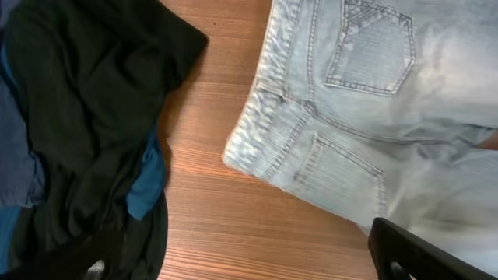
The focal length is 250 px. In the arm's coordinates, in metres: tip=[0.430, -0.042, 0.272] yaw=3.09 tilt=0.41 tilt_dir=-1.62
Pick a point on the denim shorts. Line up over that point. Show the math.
Denim shorts: pixel (369, 78)
Spot straight below the gripper: (249, 155)
Offset right in the image ≈ 0.164 m
Offset up in the image ≈ 0.109 m
Image right, in the arm's axes = (cos(yaw), sin(yaw)) = (cos(3.09), sin(3.09)) = (-0.999, 0.052)
Image up, in the arm's axes = (-sin(yaw), cos(yaw)) = (-0.052, -0.999)
Move = offset right × image right + offset up × image up = 0.164 × (-0.999, 0.052) + 0.109 × (-0.052, -0.999) = (-0.170, -0.100) m
Target = tip + move = (0.430, -0.042) + (-0.170, -0.100) = (0.260, -0.142) m
Distance to move = √((-0.170)² + (-0.100)²) = 0.197 m
Lined up before the move (within 0.02 m)? 0.197 ≥ 0.02, so no
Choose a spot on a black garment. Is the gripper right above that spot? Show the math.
Black garment: pixel (103, 54)
Spot straight below the gripper: (249, 155)
Offset right in the image ≈ -0.165 m
Offset up in the image ≈ 0.123 m
Image right, in the arm's axes = (cos(yaw), sin(yaw)) = (cos(3.09), sin(3.09)) = (-0.999, 0.052)
Image up, in the arm's axes = (-sin(yaw), cos(yaw)) = (-0.052, -0.999)
Move = offset right × image right + offset up × image up = -0.165 × (-0.999, 0.052) + 0.123 × (-0.052, -0.999) = (0.158, -0.131) m
Target = tip + move = (0.430, -0.042) + (0.158, -0.131) = (0.588, -0.173) m
Distance to move = √(0.158² + (-0.131)²) = 0.205 m
Lined up (within 0.02 m)? 0.205 ≥ 0.02, so no
